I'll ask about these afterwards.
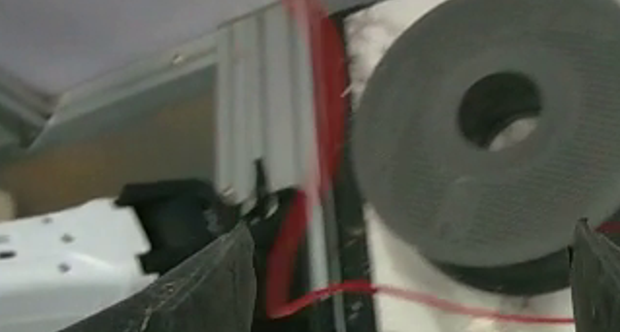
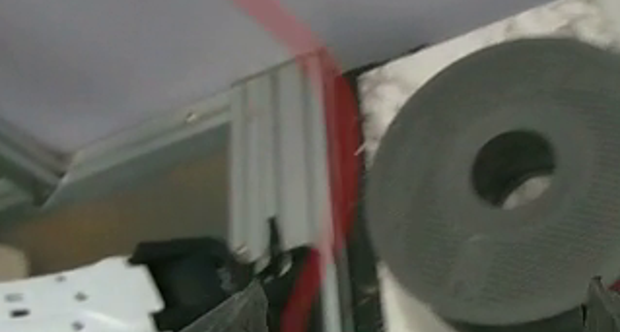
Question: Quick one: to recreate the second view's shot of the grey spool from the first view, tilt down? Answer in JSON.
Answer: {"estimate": "no"}

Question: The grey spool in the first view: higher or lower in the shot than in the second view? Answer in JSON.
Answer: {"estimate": "higher"}

